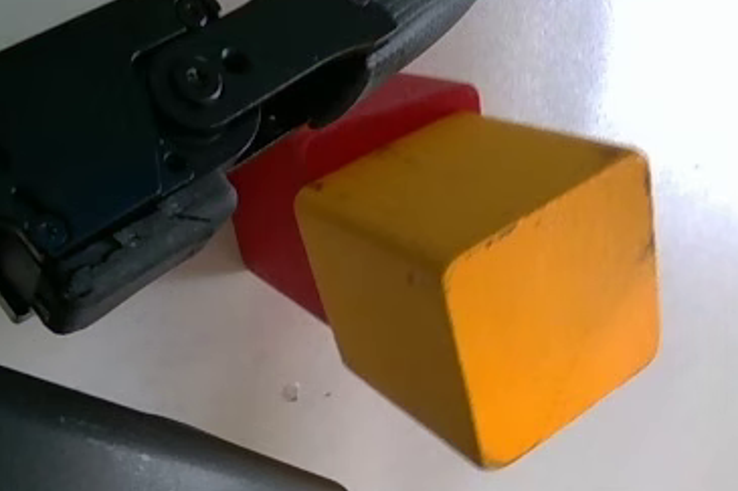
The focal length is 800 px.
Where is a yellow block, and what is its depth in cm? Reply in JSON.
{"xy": [484, 251], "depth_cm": 13.0}
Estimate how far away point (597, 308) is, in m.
0.148
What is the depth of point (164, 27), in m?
0.090
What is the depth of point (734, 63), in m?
0.282
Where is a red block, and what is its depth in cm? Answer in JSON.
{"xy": [407, 102], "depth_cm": 17.1}
